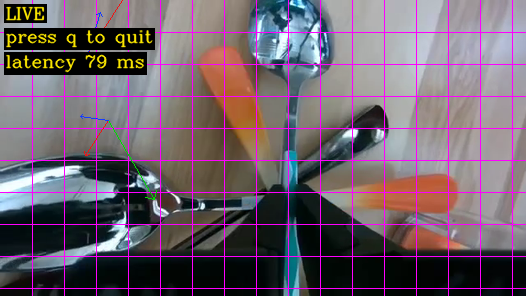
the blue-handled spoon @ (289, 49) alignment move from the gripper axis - left 1 millimeter and up 57 millimeters
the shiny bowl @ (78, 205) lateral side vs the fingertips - left
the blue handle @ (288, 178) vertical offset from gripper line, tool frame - up 12 millimeters
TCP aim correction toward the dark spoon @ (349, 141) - right 24 millimeters and up 22 millimeters
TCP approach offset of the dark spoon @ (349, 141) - 7 millimeters
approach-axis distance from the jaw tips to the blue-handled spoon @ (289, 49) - 8 millimeters
